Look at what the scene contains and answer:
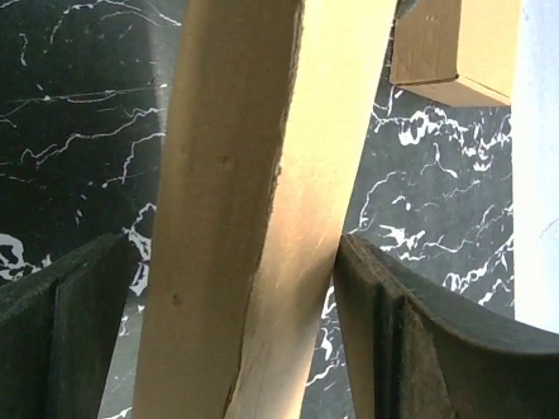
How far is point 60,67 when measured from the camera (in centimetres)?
21.4

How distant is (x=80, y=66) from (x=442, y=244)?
13.61 inches

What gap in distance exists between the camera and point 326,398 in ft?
1.208

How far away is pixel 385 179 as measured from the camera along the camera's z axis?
38.6cm

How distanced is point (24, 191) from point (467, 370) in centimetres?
20.1

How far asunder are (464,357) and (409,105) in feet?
1.176

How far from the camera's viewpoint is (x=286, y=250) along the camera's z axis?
110 mm

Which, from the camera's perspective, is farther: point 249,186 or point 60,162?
point 60,162

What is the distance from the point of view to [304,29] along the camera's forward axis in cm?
8.6

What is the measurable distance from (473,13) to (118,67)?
0.255m

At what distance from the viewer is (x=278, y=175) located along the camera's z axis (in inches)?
3.84

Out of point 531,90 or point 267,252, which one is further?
point 531,90

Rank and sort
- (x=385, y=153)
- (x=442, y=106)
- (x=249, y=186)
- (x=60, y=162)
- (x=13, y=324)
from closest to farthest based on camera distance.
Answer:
1. (x=13, y=324)
2. (x=249, y=186)
3. (x=60, y=162)
4. (x=385, y=153)
5. (x=442, y=106)

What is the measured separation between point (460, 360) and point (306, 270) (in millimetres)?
60

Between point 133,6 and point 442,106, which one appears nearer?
point 133,6

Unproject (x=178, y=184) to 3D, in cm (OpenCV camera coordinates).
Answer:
(-2.1, -0.5, 10.4)

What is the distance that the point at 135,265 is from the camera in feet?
0.825

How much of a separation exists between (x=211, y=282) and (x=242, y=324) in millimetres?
11

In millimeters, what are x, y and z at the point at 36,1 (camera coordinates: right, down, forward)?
(-105, -89, 203)

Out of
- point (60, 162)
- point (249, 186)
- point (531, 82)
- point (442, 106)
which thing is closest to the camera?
point (249, 186)

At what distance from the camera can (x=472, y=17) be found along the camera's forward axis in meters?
0.350

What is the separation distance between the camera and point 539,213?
0.550 m

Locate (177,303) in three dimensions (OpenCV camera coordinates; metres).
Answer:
(-0.022, 0.020, 0.108)
